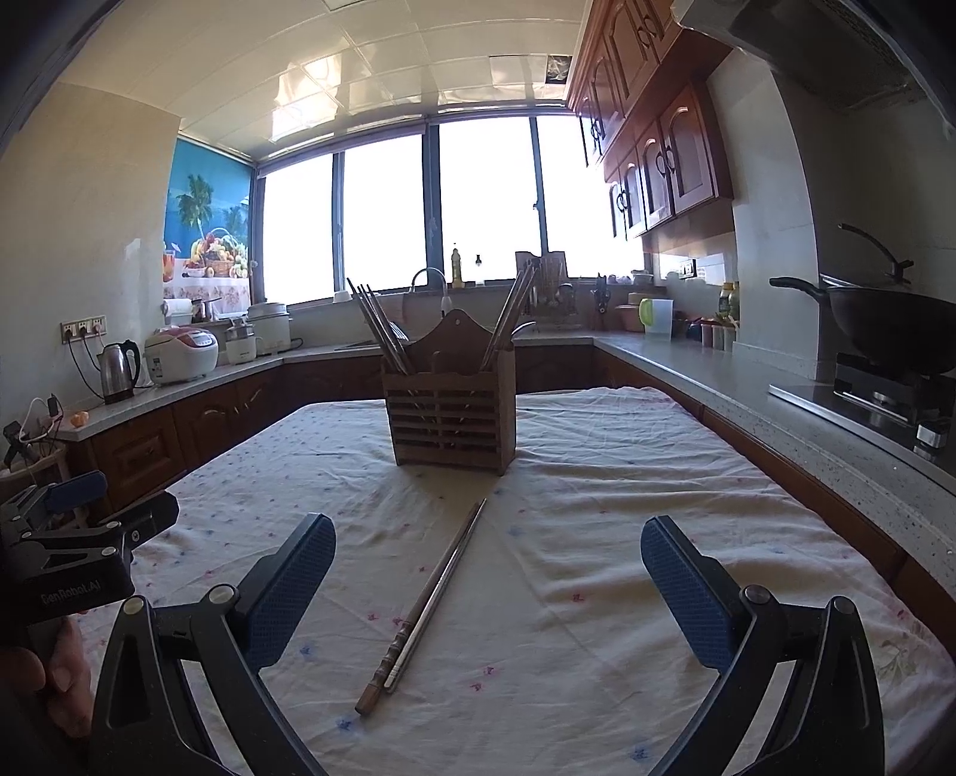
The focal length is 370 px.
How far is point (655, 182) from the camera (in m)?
1.13
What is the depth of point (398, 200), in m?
2.02
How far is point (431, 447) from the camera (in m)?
0.43
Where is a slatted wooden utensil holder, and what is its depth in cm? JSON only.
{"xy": [449, 413], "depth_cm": 41.0}
